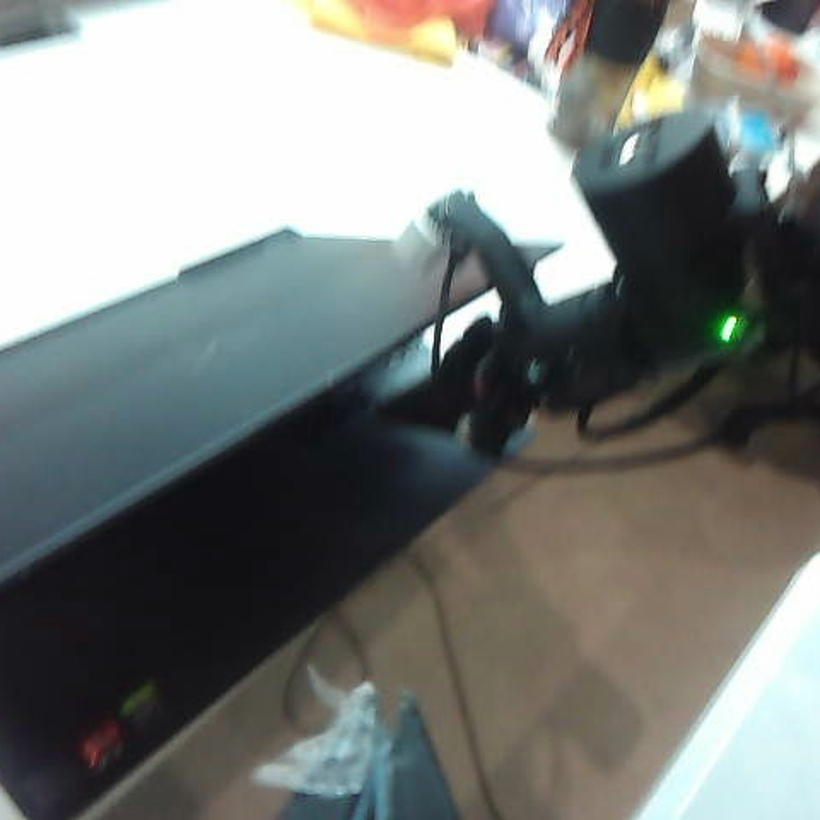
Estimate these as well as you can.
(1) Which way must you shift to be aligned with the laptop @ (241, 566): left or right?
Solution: left
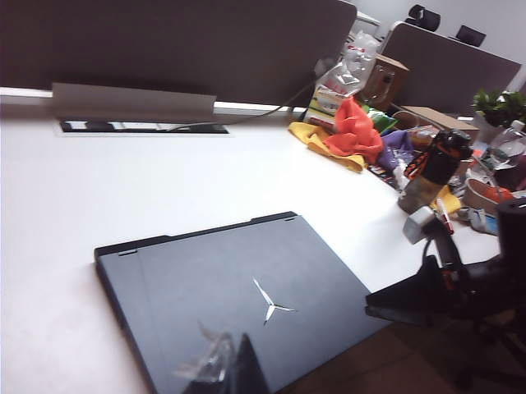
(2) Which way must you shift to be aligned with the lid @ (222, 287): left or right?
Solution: left
